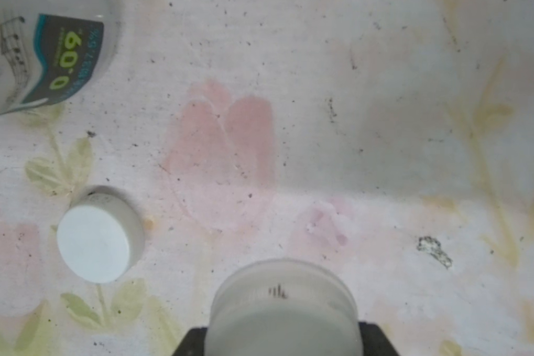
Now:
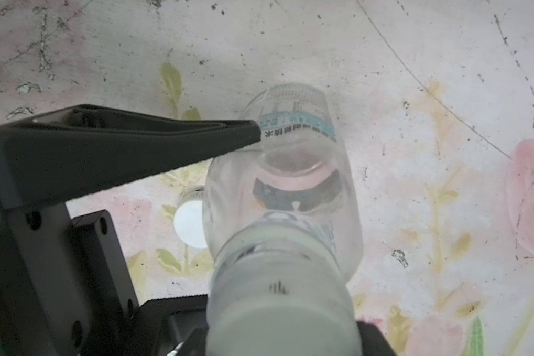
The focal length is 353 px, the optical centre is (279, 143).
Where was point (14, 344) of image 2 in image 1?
moved
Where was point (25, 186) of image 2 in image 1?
moved
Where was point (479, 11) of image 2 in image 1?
out of view
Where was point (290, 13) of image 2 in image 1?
out of view
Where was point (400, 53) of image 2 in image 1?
out of view
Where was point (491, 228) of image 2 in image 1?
out of view
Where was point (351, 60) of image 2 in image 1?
out of view
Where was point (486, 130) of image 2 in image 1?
out of view
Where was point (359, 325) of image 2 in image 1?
on the gripper
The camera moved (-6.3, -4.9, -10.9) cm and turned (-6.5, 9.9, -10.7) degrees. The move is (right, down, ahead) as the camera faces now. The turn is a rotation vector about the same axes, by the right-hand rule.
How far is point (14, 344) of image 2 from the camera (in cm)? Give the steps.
Match in image 1: it moved, so can't triangulate
Depth ≈ 10.5 cm
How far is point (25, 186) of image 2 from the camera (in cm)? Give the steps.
Match in image 1: it moved, so can't triangulate
Depth ≈ 9.9 cm
